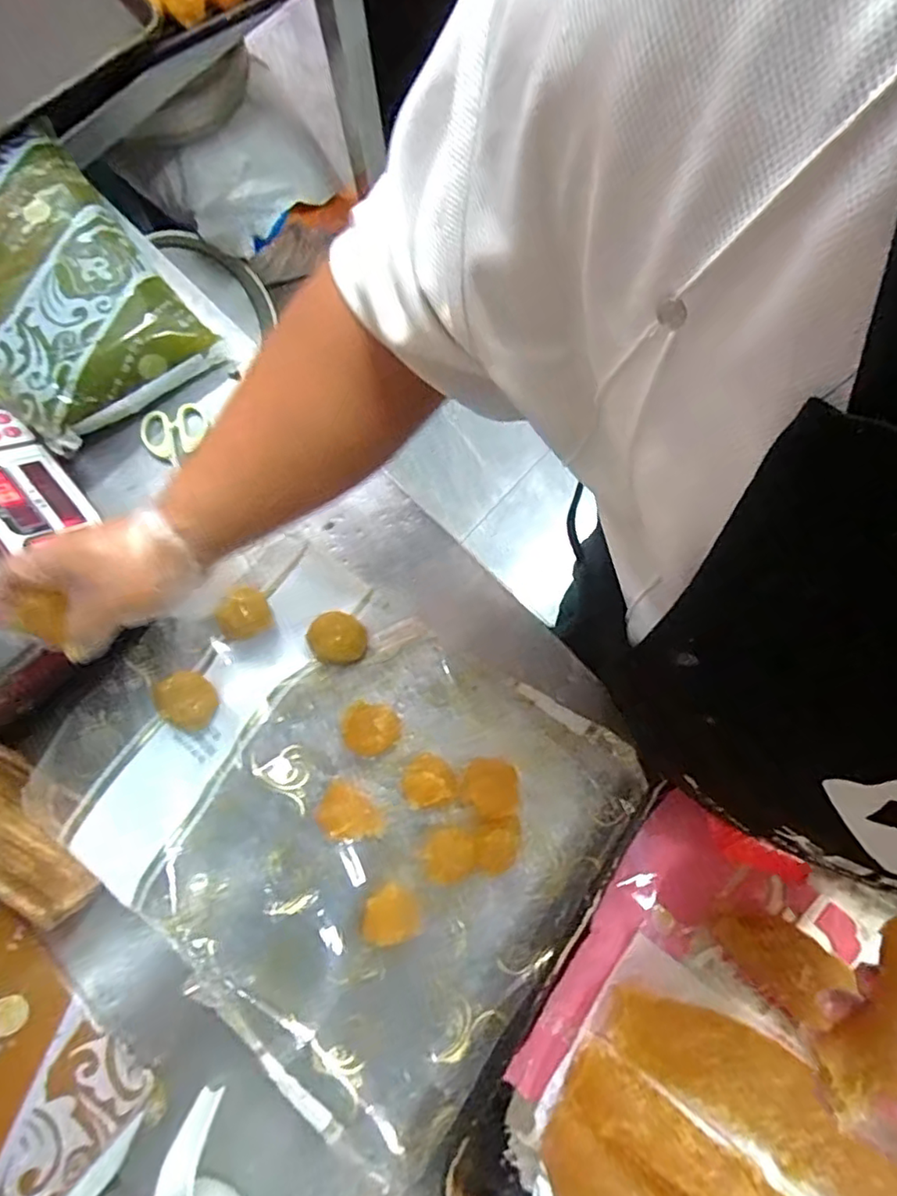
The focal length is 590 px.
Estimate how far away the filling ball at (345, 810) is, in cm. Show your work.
Edge pixels: (316, 818), (382, 818)
Real size ~ 5.9 cm
Apparent size = 382 - 316 = 66 px
Depth = focal length * real size / apparent size = 590 * 5.9 / 66 = 52.7 cm
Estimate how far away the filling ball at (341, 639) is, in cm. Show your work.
Edge pixels: (306, 639), (368, 639)
Real size ~ 5.9 cm
Apparent size = 368 - 306 = 62 px
Depth = focal length * real size / apparent size = 590 * 5.9 / 62 = 56.1 cm
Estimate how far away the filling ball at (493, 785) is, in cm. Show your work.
Edge pixels: (490, 758), (490, 821)
Real size ~ 5.7 cm
Apparent size = 821 - 758 = 63 px
Depth = focal length * real size / apparent size = 590 * 5.7 / 63 = 53.4 cm
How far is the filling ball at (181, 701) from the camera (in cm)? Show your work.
Edge pixels: (153, 701), (219, 701)
Real size ~ 6.1 cm
Apparent size = 219 - 153 = 66 px
Depth = focal length * real size / apparent size = 590 * 6.1 / 66 = 54.5 cm
